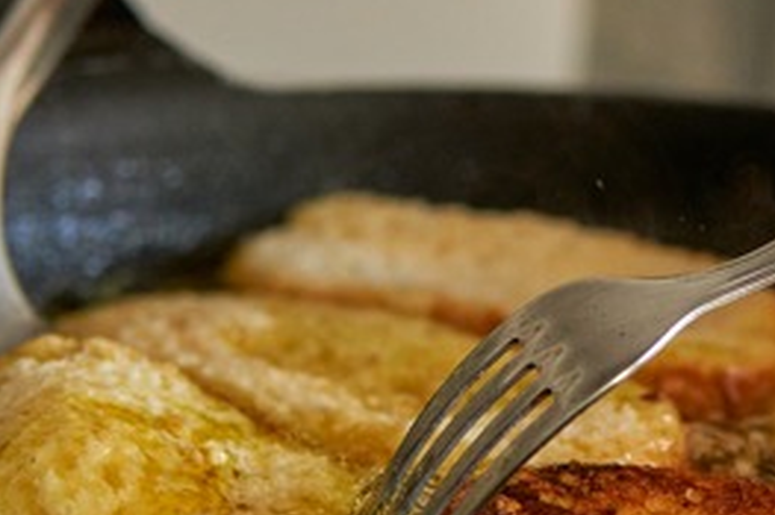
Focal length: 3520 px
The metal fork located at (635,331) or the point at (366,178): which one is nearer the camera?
the metal fork located at (635,331)
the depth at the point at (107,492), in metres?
about 0.531 m
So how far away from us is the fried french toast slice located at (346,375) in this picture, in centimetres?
about 62.6 cm
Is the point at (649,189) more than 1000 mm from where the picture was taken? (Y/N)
N
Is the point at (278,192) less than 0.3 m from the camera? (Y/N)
N
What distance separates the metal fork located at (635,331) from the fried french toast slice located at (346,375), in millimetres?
about 98 mm
